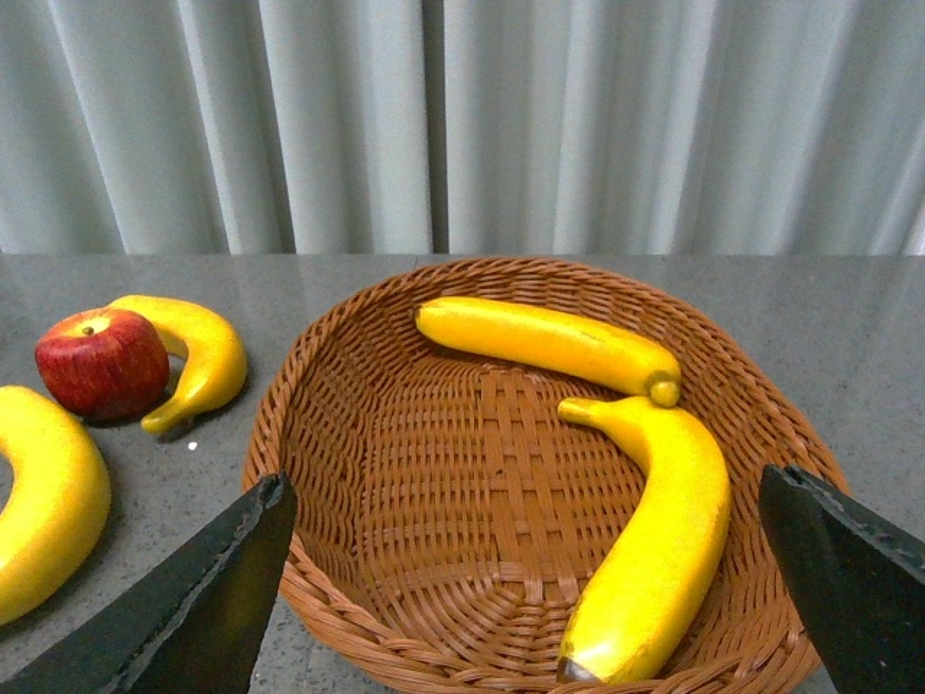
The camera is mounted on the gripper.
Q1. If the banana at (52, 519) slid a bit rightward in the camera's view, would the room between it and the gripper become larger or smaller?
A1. smaller

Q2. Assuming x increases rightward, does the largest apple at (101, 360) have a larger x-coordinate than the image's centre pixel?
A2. no

